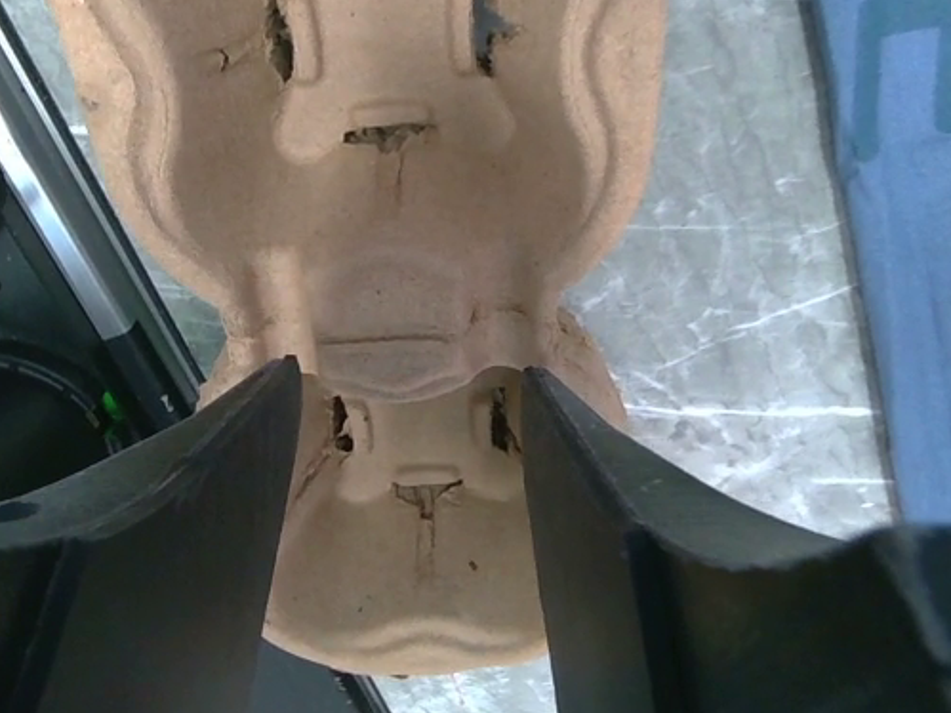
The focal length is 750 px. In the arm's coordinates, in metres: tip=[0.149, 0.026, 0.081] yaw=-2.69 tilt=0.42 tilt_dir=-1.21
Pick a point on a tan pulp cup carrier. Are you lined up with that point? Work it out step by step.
Tan pulp cup carrier: pixel (366, 48)
Spot straight below the gripper: (408, 346)
Offset right in the image: about -0.009 m
Offset up in the image: about 0.057 m
Image right, in the arm's axes = (cos(yaw), sin(yaw)) = (cos(-2.69), sin(-2.69)) = (-0.900, -0.436)
Image up, in the arm's axes = (-sin(yaw), cos(yaw)) = (0.436, -0.900)
Move = offset right * image right + offset up * image up = -0.009 * (-0.900, -0.436) + 0.057 * (0.436, -0.900) = (0.033, -0.047) m
Target = tip + move = (0.149, 0.026) + (0.033, -0.047) = (0.182, -0.021) m
Length of the move = sqrt(0.033^2 + (-0.047)^2) = 0.057 m
Lined up (within 0.02 m)? 0.057 >= 0.02, so no
